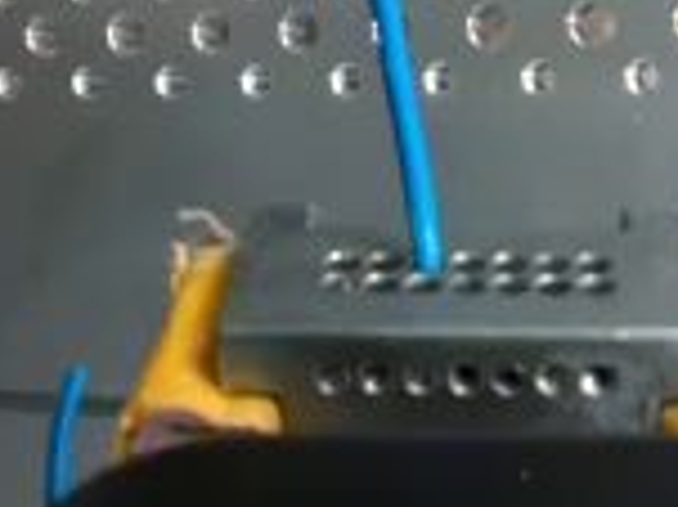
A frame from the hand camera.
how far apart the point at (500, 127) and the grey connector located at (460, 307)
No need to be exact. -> 0.16 meters
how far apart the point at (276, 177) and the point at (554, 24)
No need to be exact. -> 0.07 meters
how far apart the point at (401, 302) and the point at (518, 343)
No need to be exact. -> 0.01 meters
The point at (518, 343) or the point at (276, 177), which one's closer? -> the point at (518, 343)
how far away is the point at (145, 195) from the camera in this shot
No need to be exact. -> 0.30 meters
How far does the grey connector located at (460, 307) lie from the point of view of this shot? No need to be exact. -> 0.12 meters
